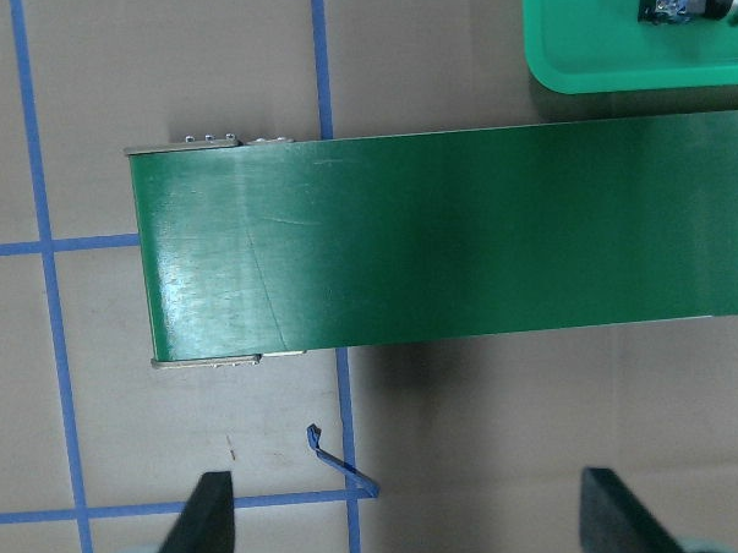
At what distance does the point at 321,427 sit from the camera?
0.50 meters

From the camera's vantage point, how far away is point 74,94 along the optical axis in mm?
459

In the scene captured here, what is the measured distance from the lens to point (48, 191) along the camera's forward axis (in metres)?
0.47

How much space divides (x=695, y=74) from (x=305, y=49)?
31.0cm

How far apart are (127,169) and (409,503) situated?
0.38 metres

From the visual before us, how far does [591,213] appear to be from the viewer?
1.343 ft

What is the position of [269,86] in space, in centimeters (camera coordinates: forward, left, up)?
(46.2, 8.1, 15.6)

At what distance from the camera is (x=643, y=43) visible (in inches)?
18.21

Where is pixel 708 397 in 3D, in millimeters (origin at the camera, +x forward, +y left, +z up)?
(507, -303, -108)

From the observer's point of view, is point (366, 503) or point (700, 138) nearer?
point (700, 138)

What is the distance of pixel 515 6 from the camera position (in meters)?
0.46

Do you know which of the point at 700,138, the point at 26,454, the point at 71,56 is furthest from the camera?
the point at 26,454

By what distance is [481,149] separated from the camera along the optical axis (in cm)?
40.1

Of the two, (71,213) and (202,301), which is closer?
(202,301)

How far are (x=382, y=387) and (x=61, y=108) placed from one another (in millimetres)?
354

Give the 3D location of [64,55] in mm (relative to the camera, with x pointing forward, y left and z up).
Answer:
(455, 247, 179)

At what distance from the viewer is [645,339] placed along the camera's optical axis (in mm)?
499

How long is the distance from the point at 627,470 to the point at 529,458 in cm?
9.1

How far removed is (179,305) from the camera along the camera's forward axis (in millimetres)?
409

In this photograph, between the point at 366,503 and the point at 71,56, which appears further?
the point at 366,503

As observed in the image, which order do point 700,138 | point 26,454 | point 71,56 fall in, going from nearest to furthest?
point 700,138 < point 71,56 < point 26,454

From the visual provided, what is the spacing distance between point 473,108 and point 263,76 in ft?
0.57

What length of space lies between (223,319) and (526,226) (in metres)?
0.23
